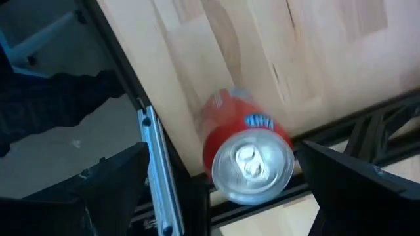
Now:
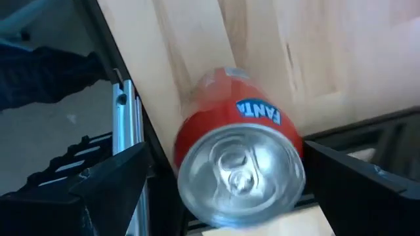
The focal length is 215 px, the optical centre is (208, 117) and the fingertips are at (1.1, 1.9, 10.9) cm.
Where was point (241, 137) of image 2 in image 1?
[249, 139]
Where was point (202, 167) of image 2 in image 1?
[225, 163]
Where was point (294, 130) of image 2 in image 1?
[284, 132]
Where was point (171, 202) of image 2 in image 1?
[194, 201]
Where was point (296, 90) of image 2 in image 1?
[284, 99]
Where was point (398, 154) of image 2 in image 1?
[366, 142]
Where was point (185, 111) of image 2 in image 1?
[201, 127]
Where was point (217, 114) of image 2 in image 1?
[231, 126]
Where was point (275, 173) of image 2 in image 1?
[275, 162]
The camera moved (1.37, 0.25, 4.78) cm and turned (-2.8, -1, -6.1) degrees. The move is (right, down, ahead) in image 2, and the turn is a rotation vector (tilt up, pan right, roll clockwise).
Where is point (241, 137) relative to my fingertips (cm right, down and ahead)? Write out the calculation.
Match in image 1: (249, 139)
Lens distortion: small
Without the rotation = (249, 139) rotated by (2.8, 1, 6.1) degrees = (251, 133)
Disparity in x = 251 − 241 = 10 px
Pixels from centre = 251 − 208 = 43 px
Depth = (focal length × move right − pixels from centre × move ahead) / disparity = (215 × 1.37 − 43 × 4.78) / 10 = (294.55 − 205.54) / 10 = 89.01 / 10 = 8.9 cm
Right of the camera = (x − centre x) × depth / focal length = (241 − 208) × 8.9 / 215 = 1.4 cm
Down from the camera = (y − centre y) × depth / focal length = (137 − 117) × 8.9 / 215 = 0.8 cm
From the fingertips = (right, down, depth) − fingertips = (1.4, 0.8, 8.9) − (1.1, 1.9, 10.9) = (0.3, -1.1, -2.0) cm
Would the fingertips close on that exact spot? maybe
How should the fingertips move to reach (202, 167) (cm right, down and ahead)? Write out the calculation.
Match in image 1: (225, 163)
Lens distortion: small
Without the rotation = (225, 163) rotated by (2.8, 1, 6.1) degrees = (224, 154)
Disparity in x = 224 − 202 = 22 px
Pixels from centre = 224 − 208 = 16 px
Depth = (focal length × move right − pixels from centre × move ahead) / disparity = (215 × 1.37 − 16 × 4.78) / 22 = (294.55 − 76.48) / 22 = 218.07 / 22 = 9.9 cm
Right of the camera = (x − centre x) × depth / focal length = (202 − 208) × 9.9 / 215 = -0.3 cm
Down from the camera = (y − centre y) × depth / focal length = (167 − 117) × 9.9 / 215 = 2.3 cm
From the fingertips = (right, down, depth) − fingertips = (-0.3, 2.3, 9.9) − (1.1, 1.9, 10.9) = (-1.4, 0.4, -1.0) cm
Would the fingertips close on that exact spot? yes
